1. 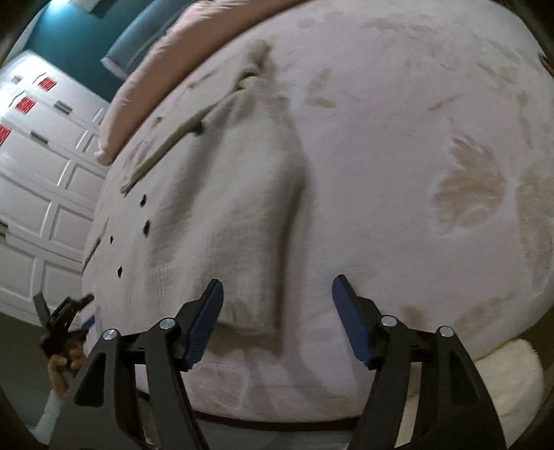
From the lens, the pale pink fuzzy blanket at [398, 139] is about 126mm away.
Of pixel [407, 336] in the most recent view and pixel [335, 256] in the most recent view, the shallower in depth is pixel [407, 336] in the most recent view.
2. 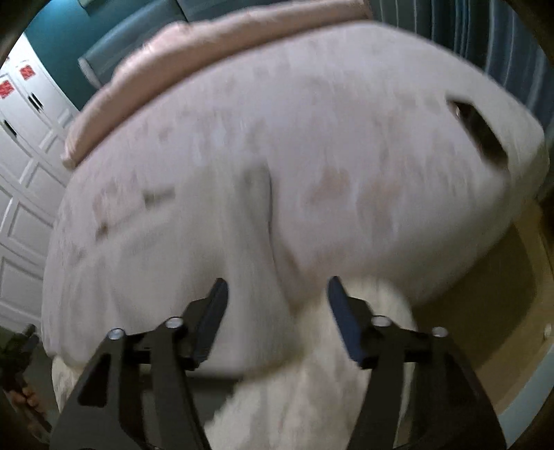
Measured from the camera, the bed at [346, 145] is 268mm away.
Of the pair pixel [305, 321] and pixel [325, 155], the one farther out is pixel [325, 155].
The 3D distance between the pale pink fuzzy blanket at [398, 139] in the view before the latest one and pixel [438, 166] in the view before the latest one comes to 36mm.
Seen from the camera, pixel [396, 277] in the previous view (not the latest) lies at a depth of 102mm.
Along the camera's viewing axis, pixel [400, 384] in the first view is 43mm out.
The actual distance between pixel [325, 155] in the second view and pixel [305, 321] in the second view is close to 206mm.
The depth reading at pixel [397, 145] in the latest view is 248mm.
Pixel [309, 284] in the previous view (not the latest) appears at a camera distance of 131mm.
